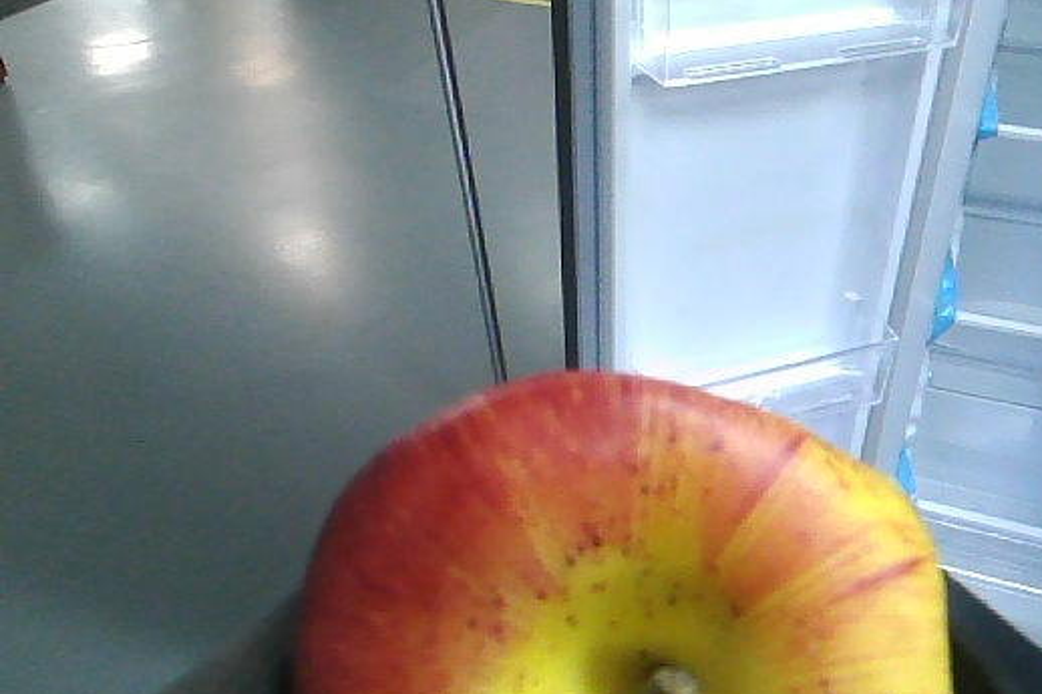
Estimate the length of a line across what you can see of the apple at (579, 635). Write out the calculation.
True size ≈ 6.0 cm
Edge pixels: (298, 635), (946, 635)
Size in pixels = 946 - 298 = 648 px
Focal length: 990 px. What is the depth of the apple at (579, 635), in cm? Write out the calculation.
Depth = focal length * true size / size in pixels = 990 * 6.0 / 648 = 9.2 cm
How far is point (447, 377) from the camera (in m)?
2.219
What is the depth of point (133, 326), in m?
2.367
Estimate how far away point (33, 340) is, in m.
2.313
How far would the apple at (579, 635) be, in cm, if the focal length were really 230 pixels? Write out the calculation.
Depth = focal length * true size / size in pixels = 230 * 6.0 / 648 = 2.1 cm
